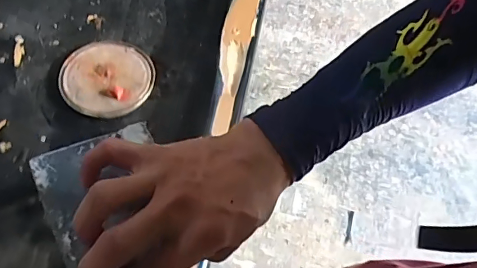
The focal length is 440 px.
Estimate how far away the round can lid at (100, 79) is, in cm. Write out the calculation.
Opposite edges: (57, 78), (155, 78)
True size ≈ 16.3 cm
Size in the image = 155 - 57 = 98 px
Distance = focal length × true size / size in the image = 440 × 16.3 / 98 = 73.2 cm
